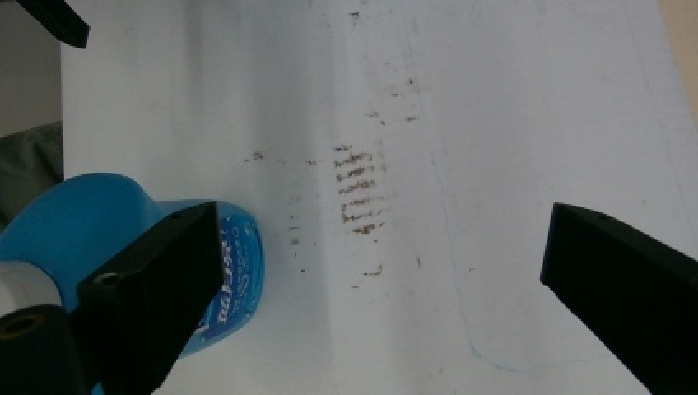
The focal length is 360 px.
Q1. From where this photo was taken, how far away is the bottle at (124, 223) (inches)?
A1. approximately 5.2 inches

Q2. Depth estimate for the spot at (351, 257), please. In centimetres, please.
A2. approximately 27.2 centimetres

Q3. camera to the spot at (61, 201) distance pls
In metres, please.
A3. approximately 0.130 metres

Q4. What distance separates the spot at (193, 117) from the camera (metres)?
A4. approximately 0.295 metres

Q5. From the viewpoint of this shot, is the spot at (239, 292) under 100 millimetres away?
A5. no

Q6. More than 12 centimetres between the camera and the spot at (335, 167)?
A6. yes

